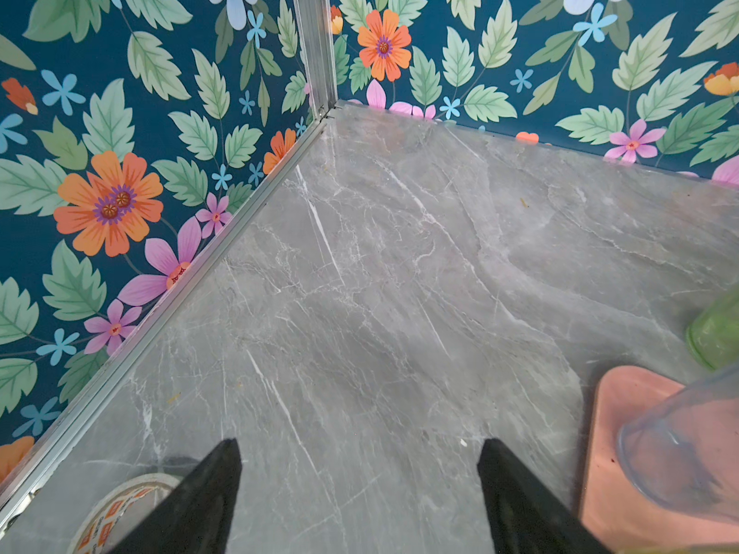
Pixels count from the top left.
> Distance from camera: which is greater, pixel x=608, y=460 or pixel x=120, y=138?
Pixel x=120, y=138
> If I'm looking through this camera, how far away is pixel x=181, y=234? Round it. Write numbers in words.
Thirty-nine centimetres
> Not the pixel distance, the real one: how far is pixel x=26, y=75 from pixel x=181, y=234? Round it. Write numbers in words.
Nineteen centimetres
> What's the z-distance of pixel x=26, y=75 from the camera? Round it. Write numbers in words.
Twenty-three centimetres
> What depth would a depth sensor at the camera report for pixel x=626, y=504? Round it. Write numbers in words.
Twenty-three centimetres
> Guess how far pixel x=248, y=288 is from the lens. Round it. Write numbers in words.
Thirty-four centimetres
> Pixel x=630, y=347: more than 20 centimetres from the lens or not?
Yep
